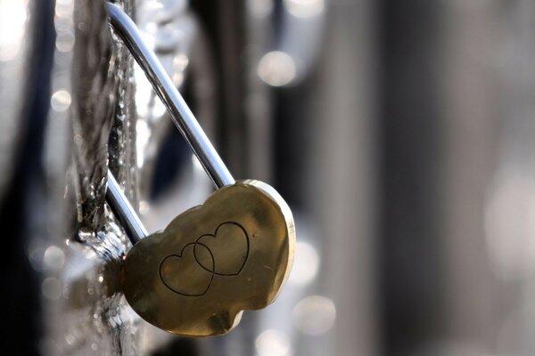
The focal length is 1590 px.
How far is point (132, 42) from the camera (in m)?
0.41
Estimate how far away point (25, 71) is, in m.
0.33
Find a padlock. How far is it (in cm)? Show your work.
Position in the image: (202, 236)
Edges: (117, 6), (226, 332)
Size in pixels = √((226 - 117)² + (332 - 6)²) = 344 px
Actual size ≈ 8.5 cm
Distance = focal length · actual size / size in pixels = 1590 · 8.5 / 344 = 39.3 cm
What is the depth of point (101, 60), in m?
0.36
